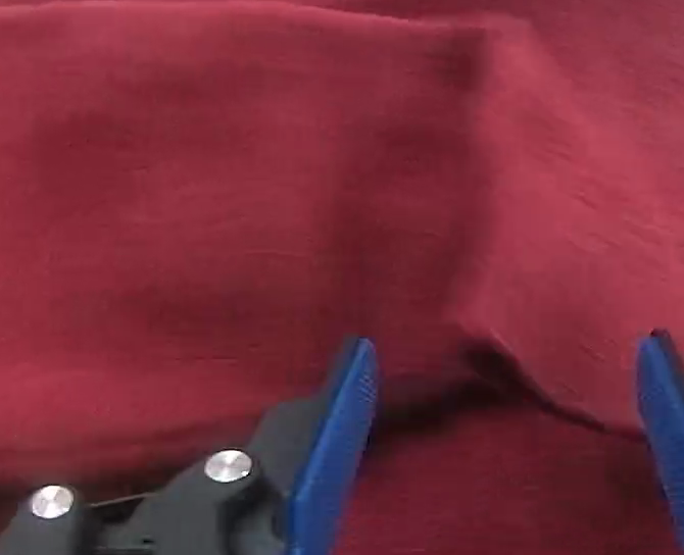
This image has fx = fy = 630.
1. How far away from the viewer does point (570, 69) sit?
0.228 m
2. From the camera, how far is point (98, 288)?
0.175 m
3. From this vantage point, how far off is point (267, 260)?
0.180 m
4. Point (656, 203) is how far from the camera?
0.220 m
